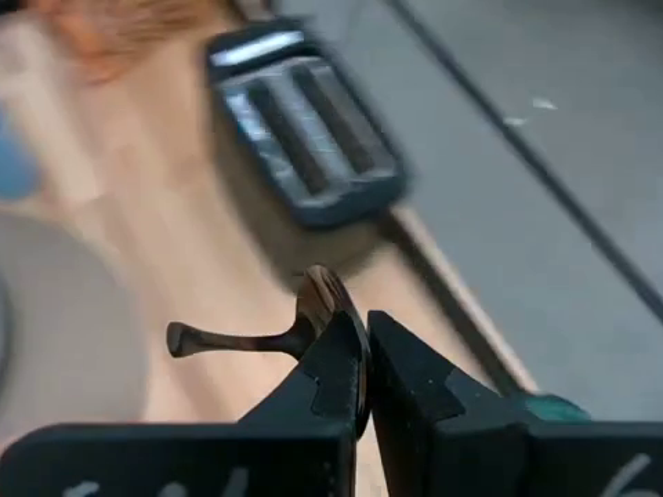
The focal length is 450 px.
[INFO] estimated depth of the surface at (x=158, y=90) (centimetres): 55.8
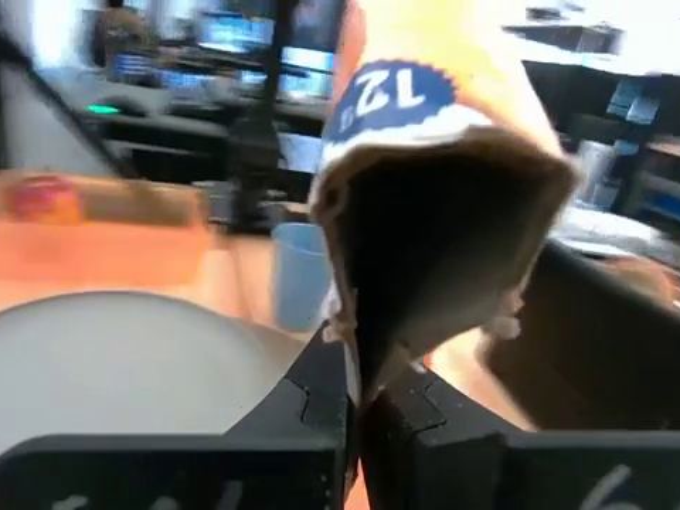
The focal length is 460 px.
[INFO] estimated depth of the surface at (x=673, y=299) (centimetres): 38.7
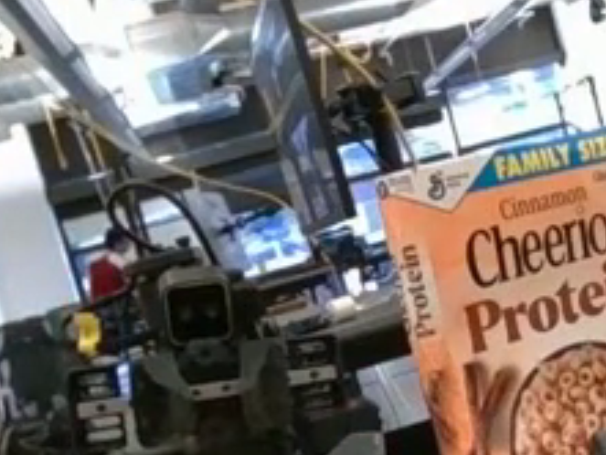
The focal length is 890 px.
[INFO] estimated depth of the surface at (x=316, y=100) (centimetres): 114.6
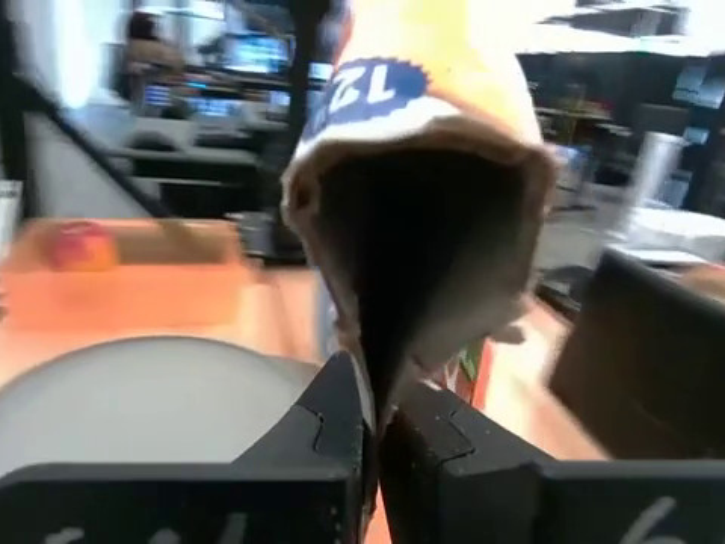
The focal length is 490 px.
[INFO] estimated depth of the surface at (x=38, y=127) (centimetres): 58.1
